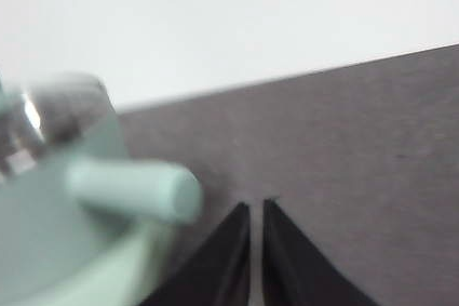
To bring the tool in line with the lid, nudge it left.
Counting only the direction the gripper points, the lid is ahead of the jaw tips by 21 cm.
